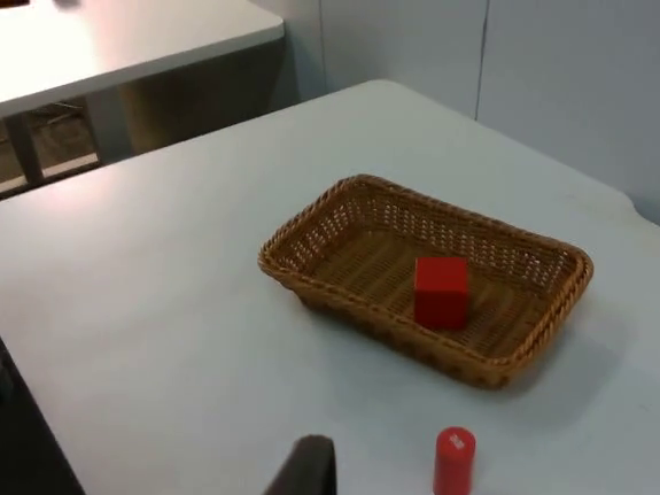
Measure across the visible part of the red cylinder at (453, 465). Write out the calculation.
True span ~ 2.7 cm
Edges: (436, 464), (472, 467)
Apparent span = sqrt((472 - 436)**2 + (467 - 464)**2) = 36 px
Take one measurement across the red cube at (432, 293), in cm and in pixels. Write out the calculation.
True span ~ 4.8 cm
Edges: (414, 293), (467, 293)
Apparent span = 467 - 414 = 53 px
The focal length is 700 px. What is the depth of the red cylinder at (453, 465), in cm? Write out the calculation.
Depth = focal length * true span / apparent span = 700 * 2.7 / 36 = 52.5 cm
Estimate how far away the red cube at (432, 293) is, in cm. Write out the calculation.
Depth = focal length * true span / apparent span = 700 * 4.8 / 53 = 63.4 cm
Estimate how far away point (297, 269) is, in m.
0.74
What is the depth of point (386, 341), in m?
0.66
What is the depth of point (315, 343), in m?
0.68
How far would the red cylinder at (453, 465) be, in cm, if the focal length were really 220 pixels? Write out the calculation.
Depth = focal length * true span / apparent span = 220 * 2.7 / 36 = 16.5 cm
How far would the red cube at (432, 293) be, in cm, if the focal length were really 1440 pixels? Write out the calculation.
Depth = focal length * true span / apparent span = 1440 * 4.8 / 53 = 130.4 cm
